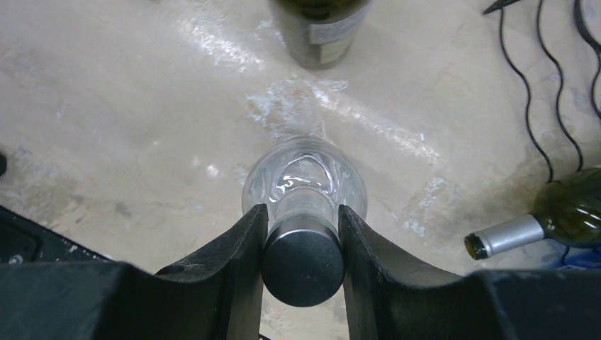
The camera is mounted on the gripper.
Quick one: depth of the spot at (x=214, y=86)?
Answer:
0.353 m
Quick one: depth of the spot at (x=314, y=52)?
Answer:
0.247 m
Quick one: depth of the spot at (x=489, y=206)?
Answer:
0.368 m
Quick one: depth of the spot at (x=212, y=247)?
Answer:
0.092 m
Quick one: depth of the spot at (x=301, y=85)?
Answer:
0.350 m
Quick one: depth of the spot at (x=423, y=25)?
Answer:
0.334 m
